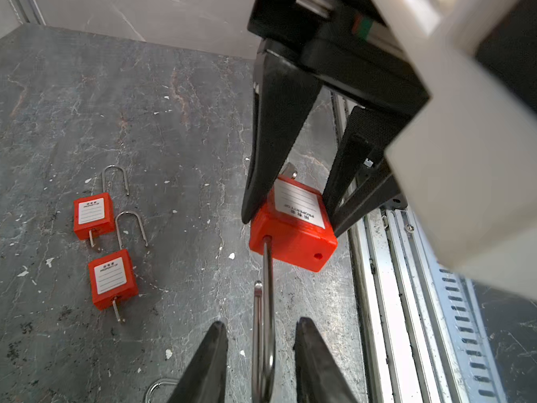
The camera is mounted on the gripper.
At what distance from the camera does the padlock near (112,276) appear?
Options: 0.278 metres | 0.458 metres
0.278 metres

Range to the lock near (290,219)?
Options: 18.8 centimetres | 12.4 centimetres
12.4 centimetres

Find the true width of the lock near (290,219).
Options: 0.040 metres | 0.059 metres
0.040 metres

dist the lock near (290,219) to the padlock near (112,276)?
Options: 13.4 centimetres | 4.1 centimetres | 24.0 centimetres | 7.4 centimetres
24.0 centimetres

